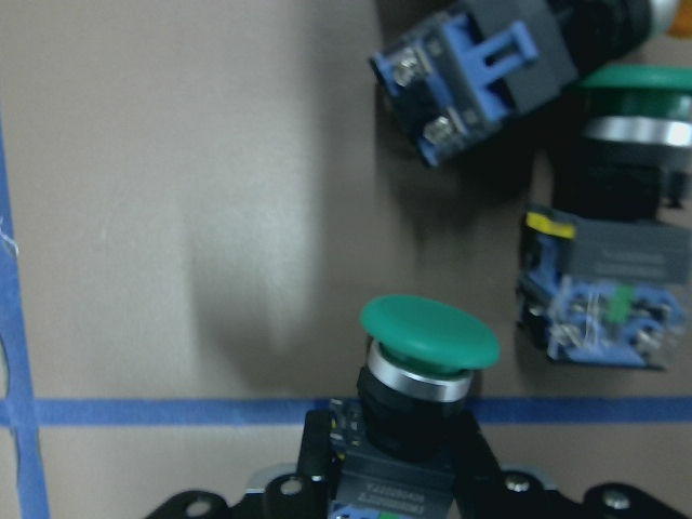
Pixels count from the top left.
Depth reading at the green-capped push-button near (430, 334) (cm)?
13.2 centimetres
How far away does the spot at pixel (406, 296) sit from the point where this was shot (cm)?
14.9 centimetres
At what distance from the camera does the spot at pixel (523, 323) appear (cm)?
16.5 centimetres
